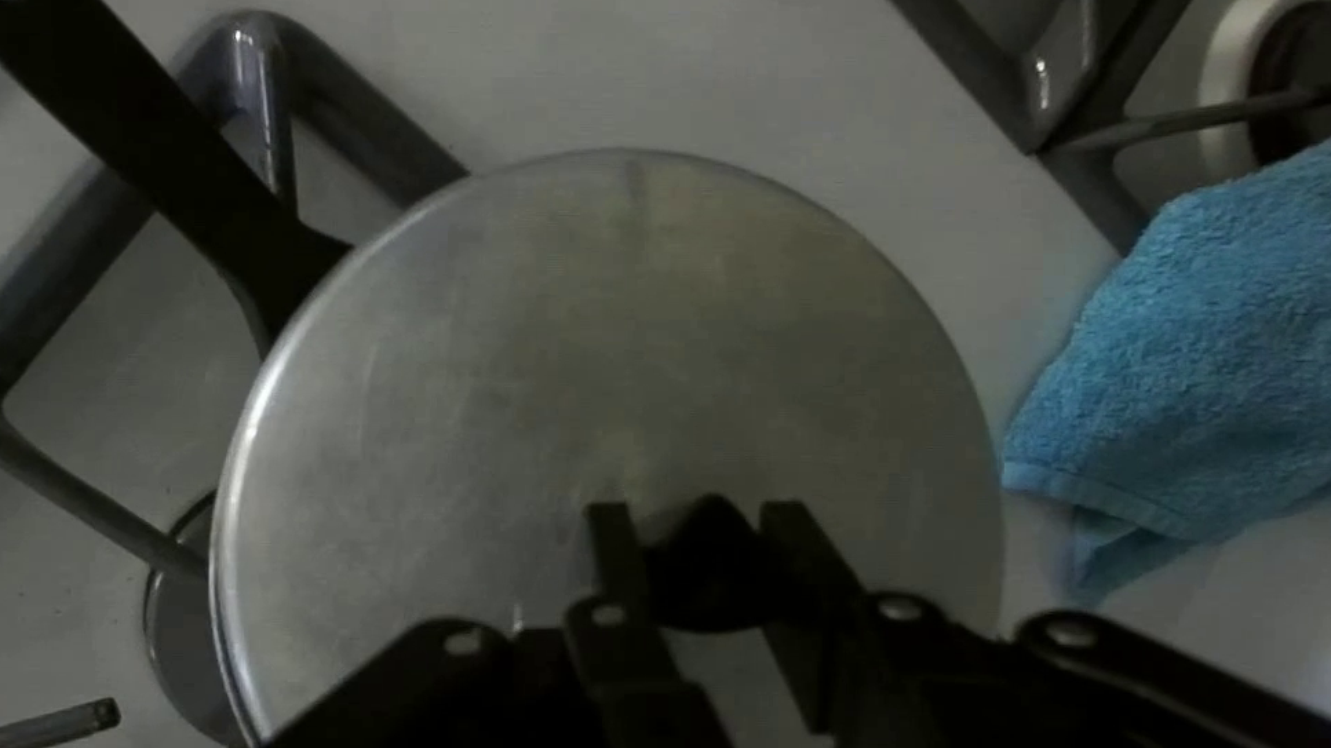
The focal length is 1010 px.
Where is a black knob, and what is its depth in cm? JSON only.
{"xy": [713, 565], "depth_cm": 16.5}
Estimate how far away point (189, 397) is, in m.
0.283
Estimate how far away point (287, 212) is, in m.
0.203
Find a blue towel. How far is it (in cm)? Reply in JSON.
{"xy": [1232, 346], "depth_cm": 33.7}
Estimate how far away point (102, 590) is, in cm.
28.6
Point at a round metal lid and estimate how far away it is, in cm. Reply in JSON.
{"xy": [597, 358], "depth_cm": 17.9}
